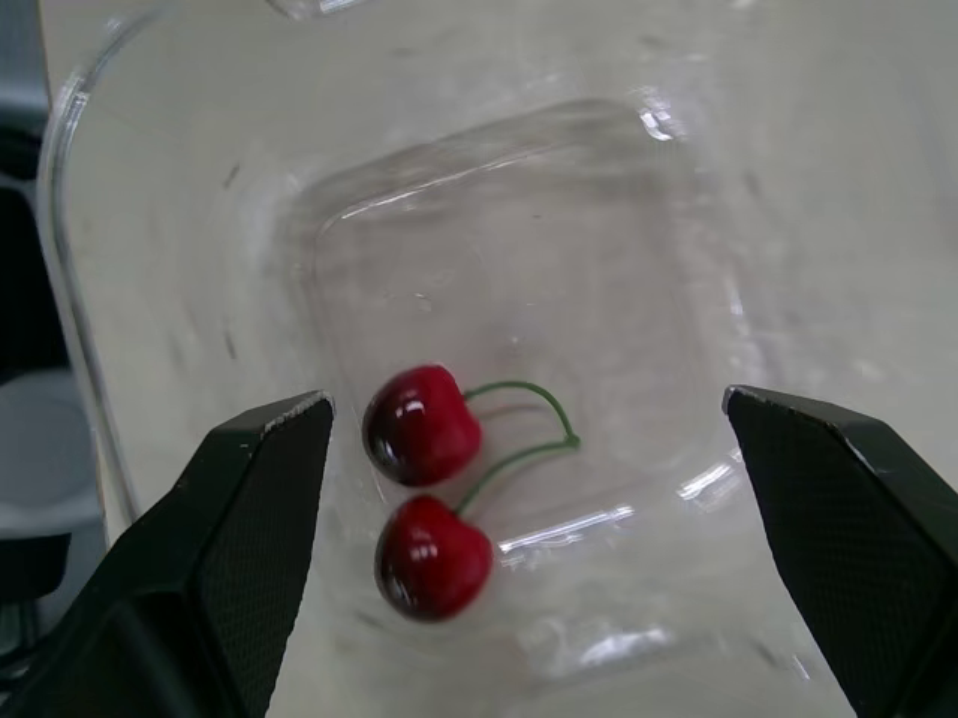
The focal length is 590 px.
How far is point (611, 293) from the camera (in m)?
0.174
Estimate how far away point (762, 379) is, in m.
0.171
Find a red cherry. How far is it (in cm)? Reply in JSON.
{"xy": [434, 560], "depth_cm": 15.5}
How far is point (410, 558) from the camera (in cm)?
15.5
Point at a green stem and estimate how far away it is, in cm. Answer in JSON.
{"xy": [571, 442], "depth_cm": 17.4}
